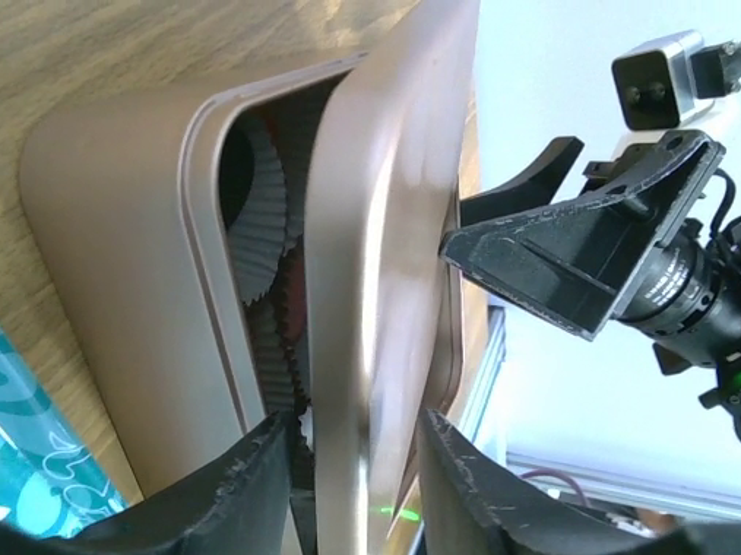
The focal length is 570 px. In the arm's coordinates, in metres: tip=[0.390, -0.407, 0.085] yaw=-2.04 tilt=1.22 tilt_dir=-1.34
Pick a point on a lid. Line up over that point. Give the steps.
Lid: at (390, 132)
Spot straight below the gripper: (348, 422)
Error right in the picture ≈ -0.008 m (as if seen from straight overhead; perspective puts the point's pixel right of the landing spot)
Error up in the picture ≈ 0.069 m
Picture right, in the arm's axes = (cos(yaw), sin(yaw)) = (cos(-2.04), sin(-2.04)) = (-0.452, -0.892)
Picture up, in the arm's axes = (-sin(yaw), cos(yaw)) = (0.892, -0.452)
Move = error right * picture right + error up * picture up = -0.008 * (-0.452, -0.892) + 0.069 * (0.892, -0.452) = (0.065, -0.024) m
Target = tip + move = (0.390, -0.407) + (0.065, -0.024) = (0.455, -0.431) m
Distance to move = sqrt(0.065^2 + (-0.024)^2) = 0.069 m
Lined up already (within 0.02 m)? 0.069 >= 0.02, so no
